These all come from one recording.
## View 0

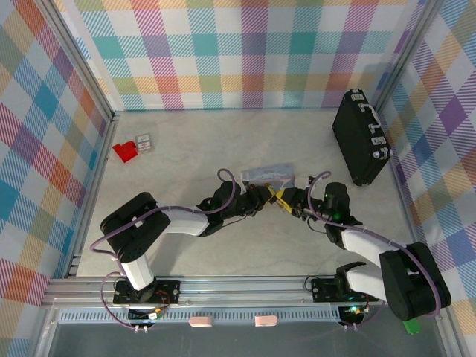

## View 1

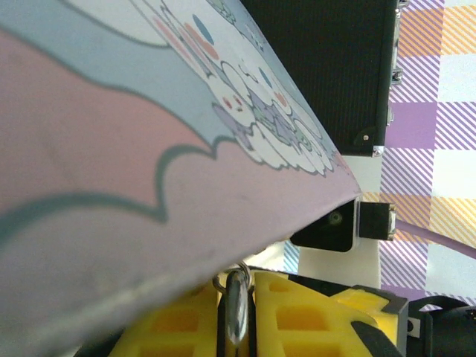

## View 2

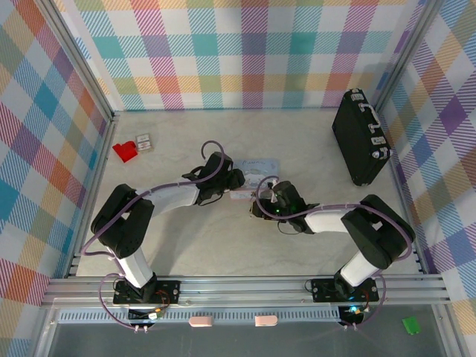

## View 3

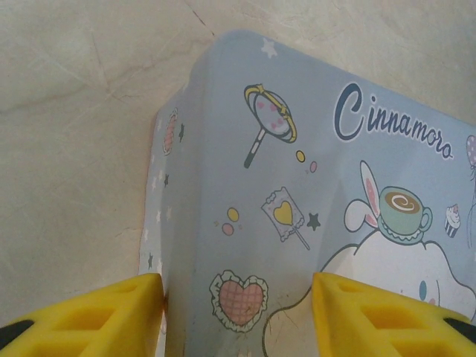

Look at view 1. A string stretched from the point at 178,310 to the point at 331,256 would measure 0.148 m.
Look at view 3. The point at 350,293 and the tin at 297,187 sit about 0.034 m from each other.
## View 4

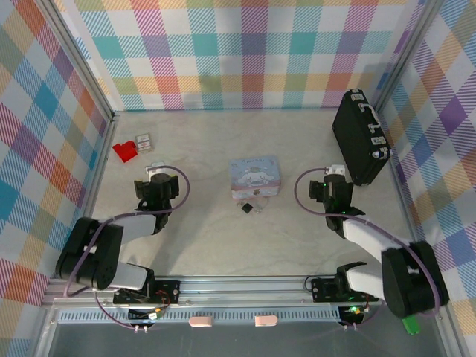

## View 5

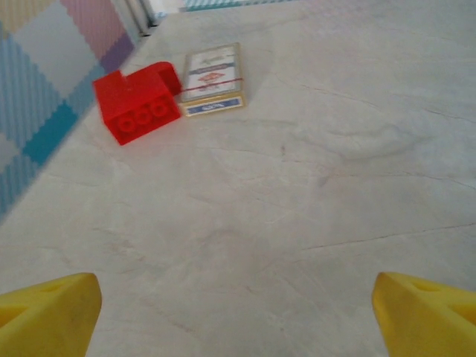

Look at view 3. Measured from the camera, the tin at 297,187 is 0.092 m away.
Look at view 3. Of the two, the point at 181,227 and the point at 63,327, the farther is the point at 181,227.
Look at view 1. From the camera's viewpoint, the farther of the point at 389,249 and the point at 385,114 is the point at 389,249.
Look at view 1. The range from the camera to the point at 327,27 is 0.362 m.
